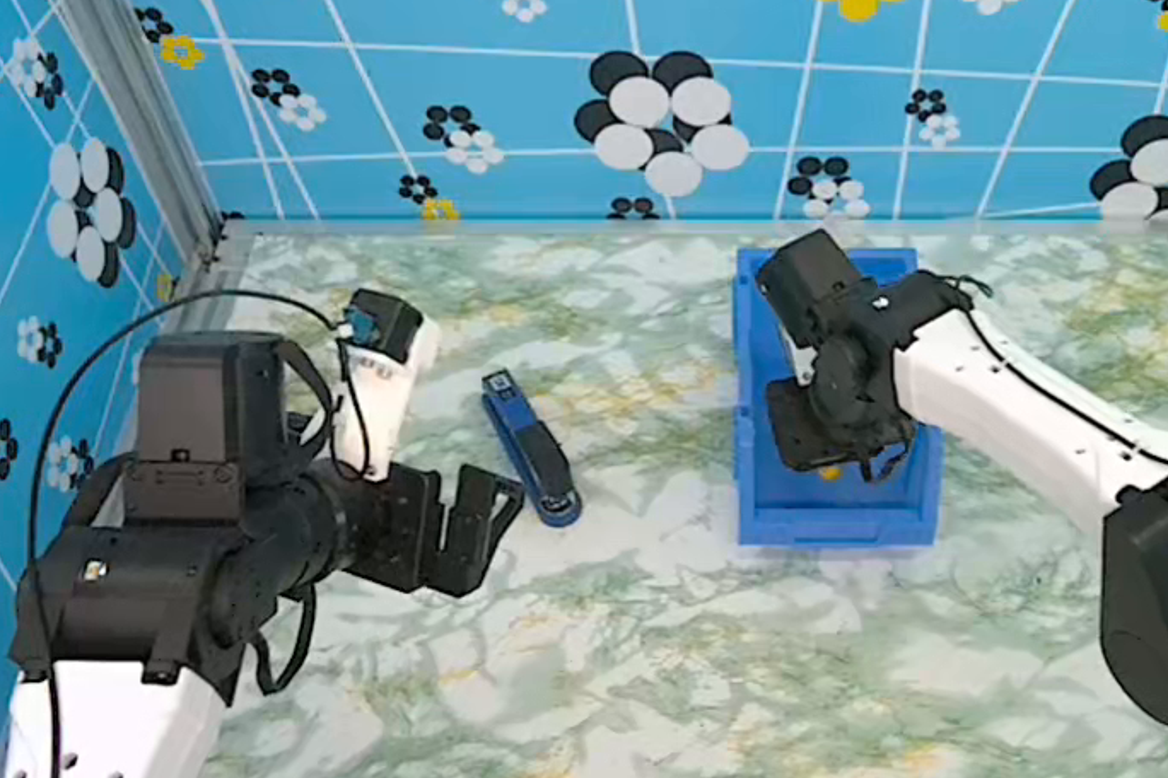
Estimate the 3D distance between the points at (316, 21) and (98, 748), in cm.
77.5
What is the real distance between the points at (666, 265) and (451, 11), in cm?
30.1
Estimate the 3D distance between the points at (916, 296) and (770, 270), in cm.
11.9
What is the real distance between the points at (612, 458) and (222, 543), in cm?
57.1
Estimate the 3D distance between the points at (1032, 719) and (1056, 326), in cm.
38.1
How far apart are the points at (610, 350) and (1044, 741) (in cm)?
49.1
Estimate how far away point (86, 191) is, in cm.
107.2
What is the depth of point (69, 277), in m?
1.057
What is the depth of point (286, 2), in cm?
108.1
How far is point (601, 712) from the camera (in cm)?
91.9
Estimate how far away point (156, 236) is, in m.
1.203
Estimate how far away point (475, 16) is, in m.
1.090
